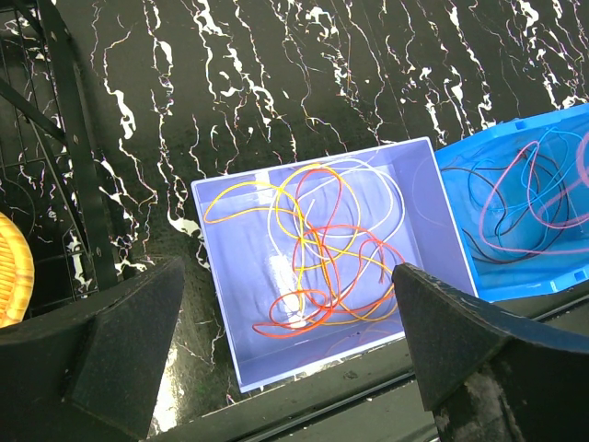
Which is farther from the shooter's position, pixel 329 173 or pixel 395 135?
pixel 395 135

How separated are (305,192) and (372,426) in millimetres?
243

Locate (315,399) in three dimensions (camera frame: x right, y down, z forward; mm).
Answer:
(19, 176, 359)

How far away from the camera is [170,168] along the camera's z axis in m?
0.357

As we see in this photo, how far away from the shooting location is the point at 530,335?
0.248 feet

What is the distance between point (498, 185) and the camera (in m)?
0.433

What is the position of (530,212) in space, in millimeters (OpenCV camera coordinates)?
(289, -15, 437)

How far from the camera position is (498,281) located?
0.352 m

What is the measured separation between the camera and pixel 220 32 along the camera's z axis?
394mm

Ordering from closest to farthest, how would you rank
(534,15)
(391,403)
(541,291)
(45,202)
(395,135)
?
(541,291) < (45,202) < (391,403) < (395,135) < (534,15)

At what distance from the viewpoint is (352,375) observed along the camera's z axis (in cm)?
37.4

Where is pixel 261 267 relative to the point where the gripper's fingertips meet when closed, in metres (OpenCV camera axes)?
(-0.032, 0.023, 0.206)

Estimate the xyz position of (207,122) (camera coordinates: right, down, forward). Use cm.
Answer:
(-9.2, -10.7, 37.4)

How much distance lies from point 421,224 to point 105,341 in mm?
343

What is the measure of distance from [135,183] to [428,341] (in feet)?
1.034

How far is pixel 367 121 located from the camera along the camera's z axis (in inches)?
16.31

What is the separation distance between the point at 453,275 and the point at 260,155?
0.750ft

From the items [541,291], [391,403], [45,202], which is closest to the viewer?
[541,291]

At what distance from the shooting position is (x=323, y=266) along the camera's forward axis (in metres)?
0.367

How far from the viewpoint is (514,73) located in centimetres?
47.6

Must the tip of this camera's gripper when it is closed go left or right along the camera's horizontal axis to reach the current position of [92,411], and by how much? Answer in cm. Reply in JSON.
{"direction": "left", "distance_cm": 4.3}

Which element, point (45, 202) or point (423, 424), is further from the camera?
point (423, 424)

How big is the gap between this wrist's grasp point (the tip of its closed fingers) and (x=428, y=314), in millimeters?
57

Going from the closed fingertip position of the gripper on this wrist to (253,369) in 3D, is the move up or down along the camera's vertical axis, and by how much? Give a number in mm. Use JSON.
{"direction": "down", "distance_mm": 104}

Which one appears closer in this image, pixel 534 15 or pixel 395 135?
pixel 395 135

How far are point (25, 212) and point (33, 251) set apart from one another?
0.038 metres

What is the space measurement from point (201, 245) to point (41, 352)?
0.292m
